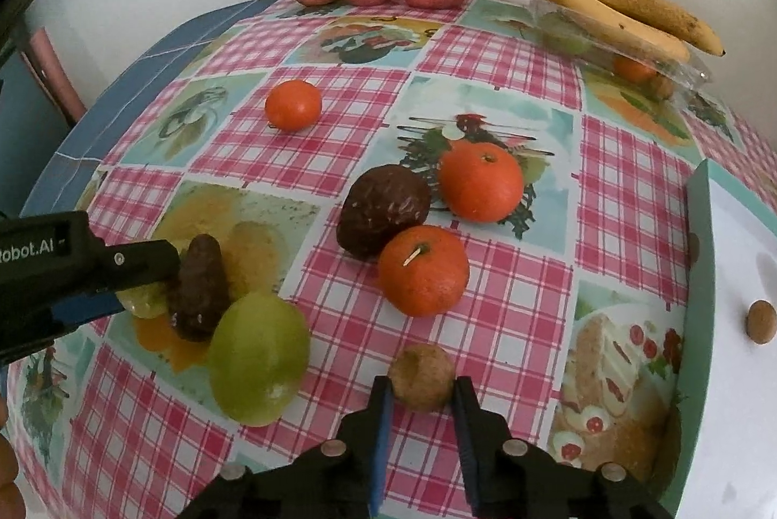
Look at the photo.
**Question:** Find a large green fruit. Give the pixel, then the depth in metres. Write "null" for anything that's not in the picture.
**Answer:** 258,356, 0.098 m

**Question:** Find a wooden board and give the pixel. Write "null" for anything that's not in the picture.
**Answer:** null

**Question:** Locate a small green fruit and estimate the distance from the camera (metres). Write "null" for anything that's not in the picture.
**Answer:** 145,301, 0.112 m

